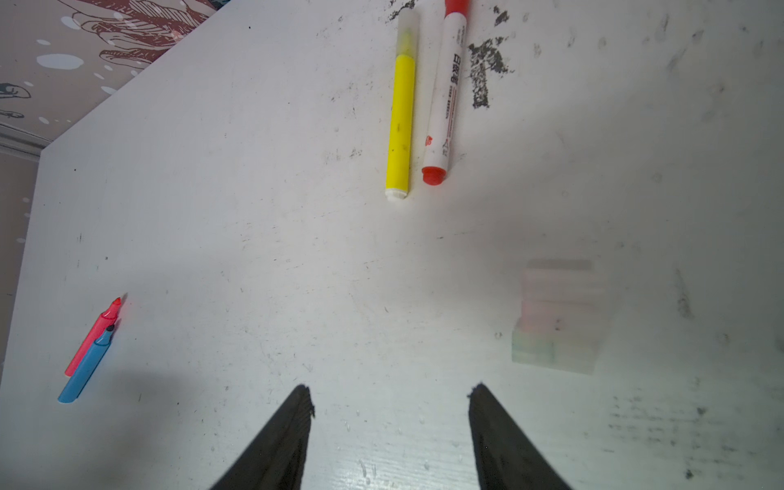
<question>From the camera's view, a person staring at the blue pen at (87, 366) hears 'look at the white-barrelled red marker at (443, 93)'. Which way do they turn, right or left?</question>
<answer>Right.</answer>
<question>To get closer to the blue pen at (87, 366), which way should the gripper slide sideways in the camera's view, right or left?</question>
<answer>Left.</answer>
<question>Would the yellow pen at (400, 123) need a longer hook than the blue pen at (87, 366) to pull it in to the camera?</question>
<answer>No.</answer>
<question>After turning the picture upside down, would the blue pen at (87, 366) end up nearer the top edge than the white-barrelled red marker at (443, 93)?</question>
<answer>Yes.</answer>
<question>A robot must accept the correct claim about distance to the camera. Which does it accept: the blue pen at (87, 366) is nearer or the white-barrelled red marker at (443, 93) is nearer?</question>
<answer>The white-barrelled red marker is nearer.</answer>
